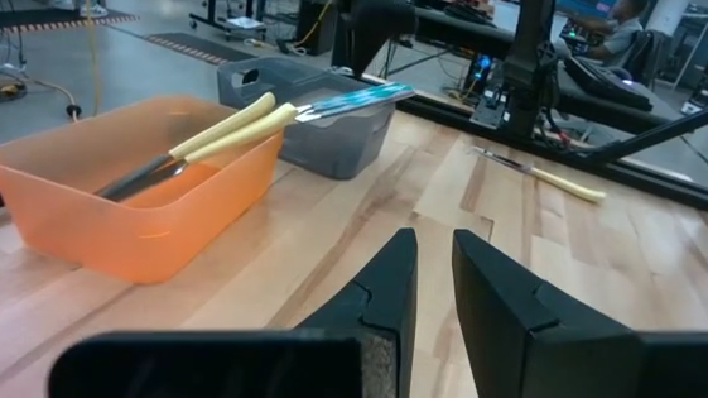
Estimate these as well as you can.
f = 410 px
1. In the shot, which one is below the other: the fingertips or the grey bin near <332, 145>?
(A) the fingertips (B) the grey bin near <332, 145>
(A)
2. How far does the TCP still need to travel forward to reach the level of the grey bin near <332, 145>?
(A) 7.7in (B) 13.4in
(B)
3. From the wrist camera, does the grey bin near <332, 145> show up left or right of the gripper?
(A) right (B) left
(B)
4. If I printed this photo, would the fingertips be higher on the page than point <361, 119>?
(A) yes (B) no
(B)
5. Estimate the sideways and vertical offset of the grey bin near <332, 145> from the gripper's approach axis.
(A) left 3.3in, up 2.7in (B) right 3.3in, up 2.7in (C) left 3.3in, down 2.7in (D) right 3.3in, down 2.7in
(C)
